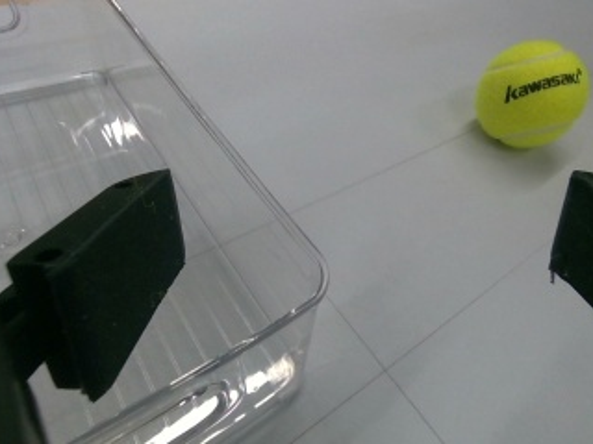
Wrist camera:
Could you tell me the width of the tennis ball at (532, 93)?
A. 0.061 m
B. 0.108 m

A

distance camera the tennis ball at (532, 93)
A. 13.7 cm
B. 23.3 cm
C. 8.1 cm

B

